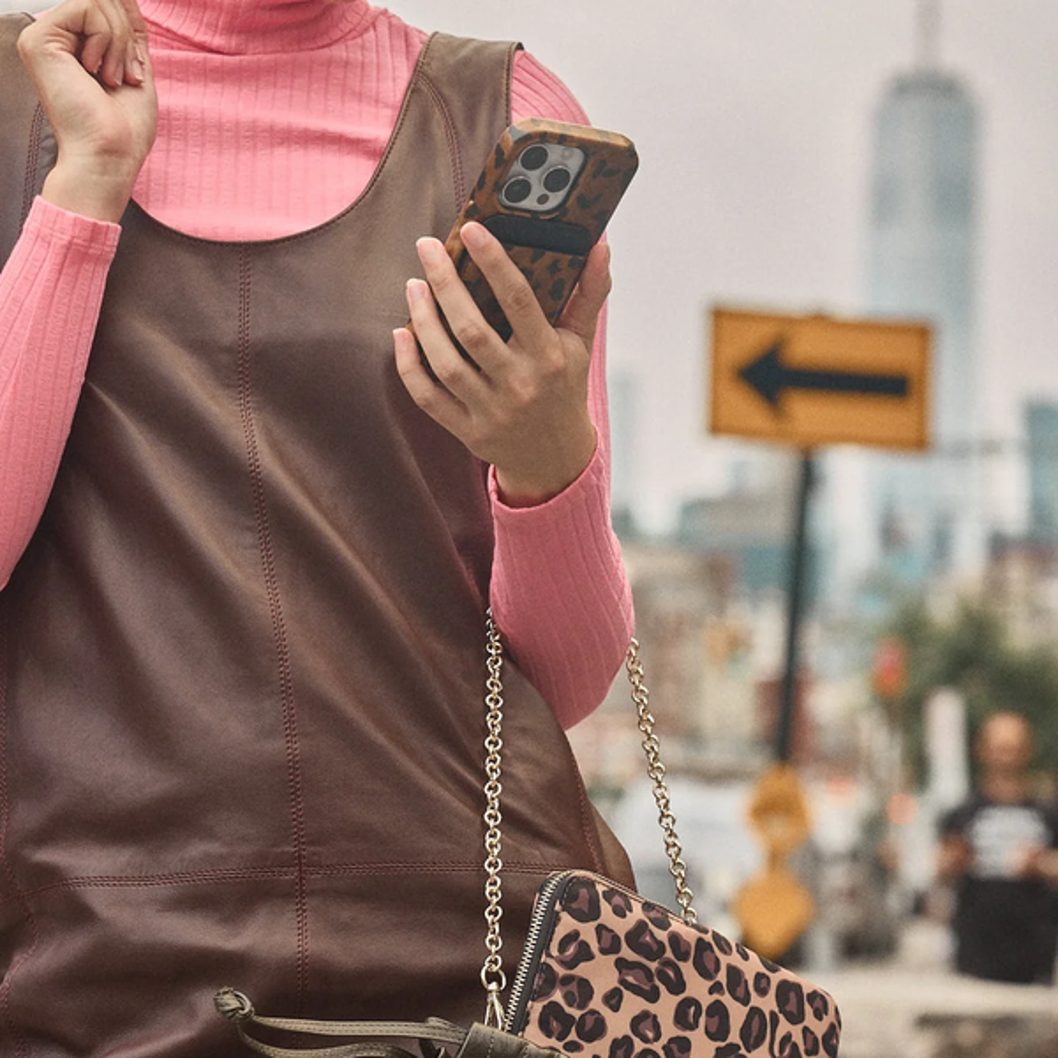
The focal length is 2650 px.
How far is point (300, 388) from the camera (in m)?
1.693
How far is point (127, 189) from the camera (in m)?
1.672
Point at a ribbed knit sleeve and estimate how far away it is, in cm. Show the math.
Position in the image: (566, 529)
Endpoints: (545, 69), (572, 725)
Size in the image = √((572 - 545)² + (725 - 69)²) = 657 px
True size ≈ 43.0 cm
Distance from the camera = focal length · true size / size in the image = 2650 · 43.0 / 657 = 173.4 cm
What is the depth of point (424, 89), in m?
1.806
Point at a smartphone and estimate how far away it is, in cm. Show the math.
Position in the image: (543, 207)
Endpoints: (482, 312), (591, 129)
Size in the image = √((591 - 482)² + (312 - 129)²) = 213 px
True size ≈ 13.0 cm
Distance from the camera = focal length · true size / size in the image = 2650 · 13.0 / 213 = 161.7 cm
